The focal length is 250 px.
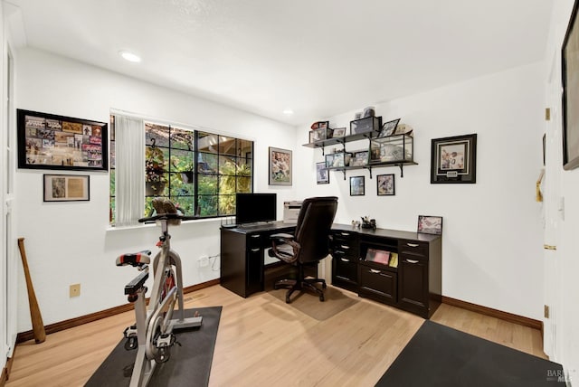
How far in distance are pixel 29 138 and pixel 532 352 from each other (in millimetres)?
4543

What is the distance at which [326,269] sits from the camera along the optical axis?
11.4 feet

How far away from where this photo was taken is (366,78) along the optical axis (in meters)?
2.71

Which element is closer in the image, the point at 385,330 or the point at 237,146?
the point at 385,330

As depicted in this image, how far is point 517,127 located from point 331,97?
1.97 m

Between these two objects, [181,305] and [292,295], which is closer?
[181,305]

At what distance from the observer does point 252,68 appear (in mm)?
2490

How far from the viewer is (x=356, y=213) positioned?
371cm

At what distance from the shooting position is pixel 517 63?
93.1 inches

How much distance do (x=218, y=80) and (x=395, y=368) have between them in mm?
2908

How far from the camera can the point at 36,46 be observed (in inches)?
85.0

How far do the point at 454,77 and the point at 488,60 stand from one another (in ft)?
1.20

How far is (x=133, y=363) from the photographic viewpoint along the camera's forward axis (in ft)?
6.21

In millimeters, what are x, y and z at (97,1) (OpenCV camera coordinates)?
(-1267, -1267, 1638)

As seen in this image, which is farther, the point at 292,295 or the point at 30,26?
the point at 292,295

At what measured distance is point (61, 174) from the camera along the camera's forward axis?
7.55ft

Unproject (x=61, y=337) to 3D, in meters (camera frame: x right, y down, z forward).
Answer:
(-2.01, 1.27, 2.19)

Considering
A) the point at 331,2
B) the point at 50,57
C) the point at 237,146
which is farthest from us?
the point at 237,146

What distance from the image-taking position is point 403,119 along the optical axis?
322 centimetres

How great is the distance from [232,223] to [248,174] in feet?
2.74

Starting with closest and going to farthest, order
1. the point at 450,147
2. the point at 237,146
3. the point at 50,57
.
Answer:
the point at 50,57 < the point at 450,147 < the point at 237,146

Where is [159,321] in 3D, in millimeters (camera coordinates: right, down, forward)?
(-967, 953, 1851)

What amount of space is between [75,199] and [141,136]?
881 mm
